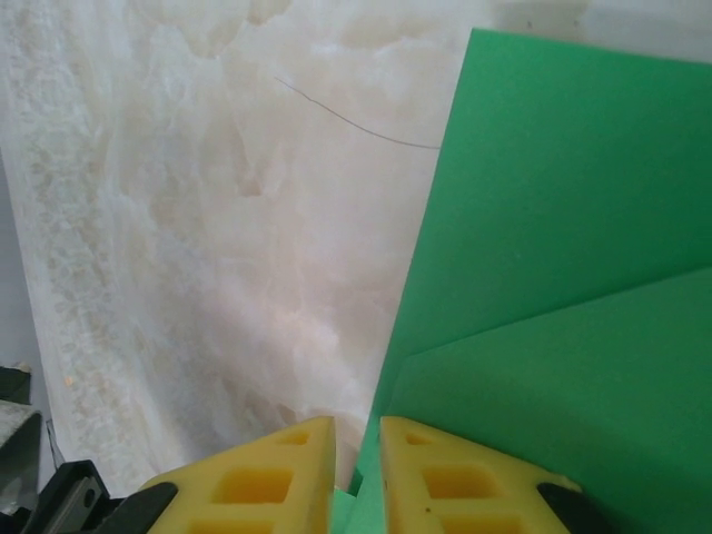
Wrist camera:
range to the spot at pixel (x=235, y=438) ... 16 cm.
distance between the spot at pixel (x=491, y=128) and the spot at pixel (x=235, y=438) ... 14 cm.
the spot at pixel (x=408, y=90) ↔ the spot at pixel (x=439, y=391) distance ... 6 cm.
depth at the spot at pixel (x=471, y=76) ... 7 cm.
